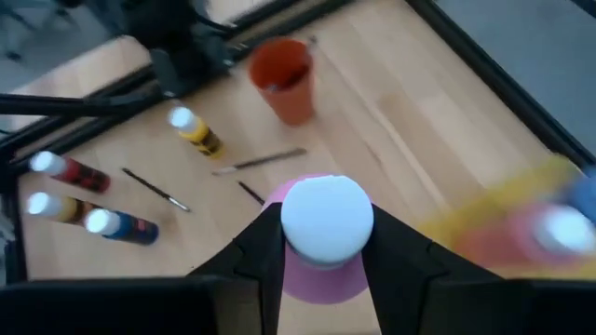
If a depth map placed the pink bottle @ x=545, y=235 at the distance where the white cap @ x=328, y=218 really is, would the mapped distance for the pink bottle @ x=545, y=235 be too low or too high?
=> Too low
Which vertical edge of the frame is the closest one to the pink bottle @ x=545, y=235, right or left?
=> Right
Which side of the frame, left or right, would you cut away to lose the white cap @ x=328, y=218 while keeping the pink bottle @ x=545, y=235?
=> Left
